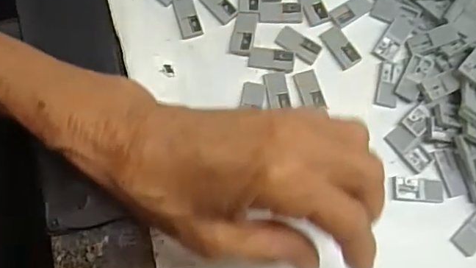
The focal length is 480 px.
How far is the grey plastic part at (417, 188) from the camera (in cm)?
28.0
